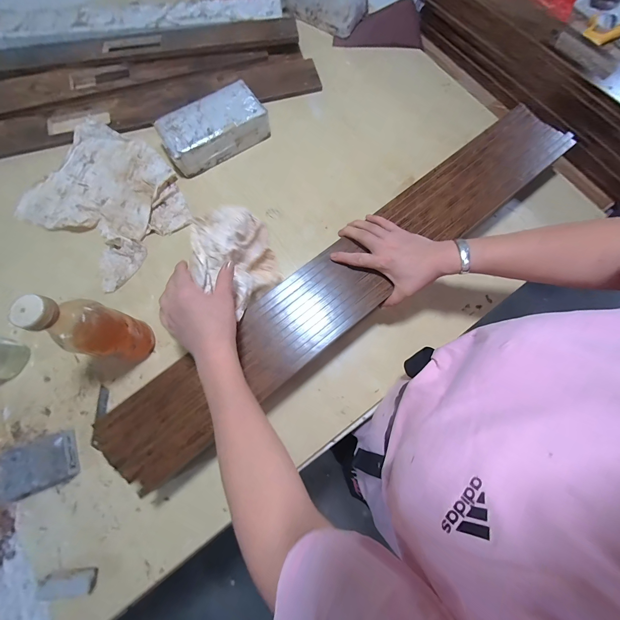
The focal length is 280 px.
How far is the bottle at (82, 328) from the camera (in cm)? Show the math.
Edges: (9, 313), (155, 341)
Actual size ~ 21.6 cm
Apparent size = sqrt((155 - 9)**2 + (341 - 313)**2) = 149 px
Depth = focal length * actual size / apparent size = 280 * 21.6 / 149 = 40.6 cm
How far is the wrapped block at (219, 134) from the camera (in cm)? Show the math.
Edges: (166, 153), (264, 107)
Actual size ~ 22.1 cm
Apparent size = sqrt((264 - 166)**2 + (153 - 107)**2) = 108 px
Depth = focal length * actual size / apparent size = 280 * 22.1 / 108 = 57.3 cm
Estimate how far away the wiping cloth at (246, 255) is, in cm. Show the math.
Edges: (196, 218), (264, 289)
Actual size ~ 15.3 cm
Apparent size = sqrt((264 - 196)**2 + (289 - 218)**2) = 98 px
Depth = focal length * actual size / apparent size = 280 * 15.3 / 98 = 43.7 cm
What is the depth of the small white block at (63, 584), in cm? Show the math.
Edges: (37, 588), (96, 579)
Actual size ~ 8.7 cm
Apparent size = sqrt((96 - 37)**2 + (588 - 579)**2) = 60 px
Depth = focal length * actual size / apparent size = 280 * 8.7 / 60 = 40.6 cm
